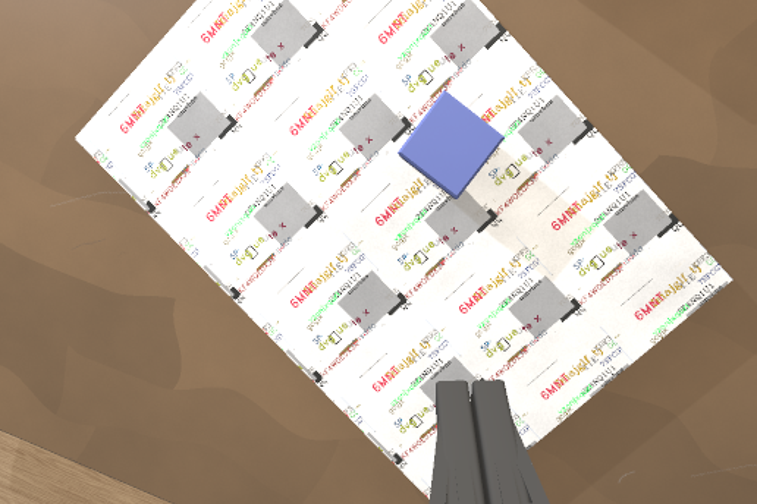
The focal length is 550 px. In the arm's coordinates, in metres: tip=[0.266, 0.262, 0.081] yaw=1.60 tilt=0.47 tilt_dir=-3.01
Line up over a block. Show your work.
Block: at (451, 145)
Going straight down, the gripper lands at: (455, 315)
Gap right in the picture ≈ -0.001 m
Gap up in the picture ≈ 0.067 m
Picture right, in the arm's axes = (cos(yaw), sin(yaw)) = (cos(1.60), sin(1.60)) = (-0.029, 1.000)
Picture up, in the arm's axes = (-sin(yaw), cos(yaw)) = (-1.000, -0.029)
Move = gap right × picture right + gap up × picture up = -0.001 × (-0.029, 1.000) + 0.067 × (-1.000, -0.029) = (-0.067, -0.003) m
New position = tip + move = (0.266, 0.262) + (-0.067, -0.003) = (0.199, 0.259) m
Distance to move = √((-0.067)² + (-0.003)²) = 0.067 m
Lined up to begin with (within 0.02 m)? 0.067 ≥ 0.02, so no
